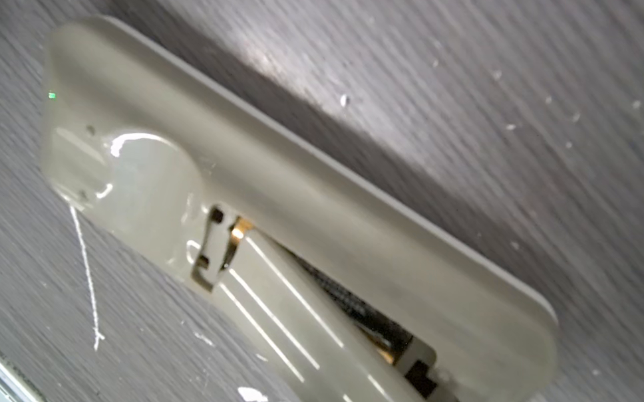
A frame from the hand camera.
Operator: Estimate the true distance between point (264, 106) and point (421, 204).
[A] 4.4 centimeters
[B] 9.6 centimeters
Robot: A
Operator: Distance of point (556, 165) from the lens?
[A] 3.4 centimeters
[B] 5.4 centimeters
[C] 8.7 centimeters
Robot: C
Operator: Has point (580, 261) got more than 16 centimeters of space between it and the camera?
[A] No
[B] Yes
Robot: A
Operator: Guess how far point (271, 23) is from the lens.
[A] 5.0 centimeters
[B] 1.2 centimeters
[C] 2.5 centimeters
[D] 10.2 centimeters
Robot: D
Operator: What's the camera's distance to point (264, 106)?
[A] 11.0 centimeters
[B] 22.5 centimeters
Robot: A
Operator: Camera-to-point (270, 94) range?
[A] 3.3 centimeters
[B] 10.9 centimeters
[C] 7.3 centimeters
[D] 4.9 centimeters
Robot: B
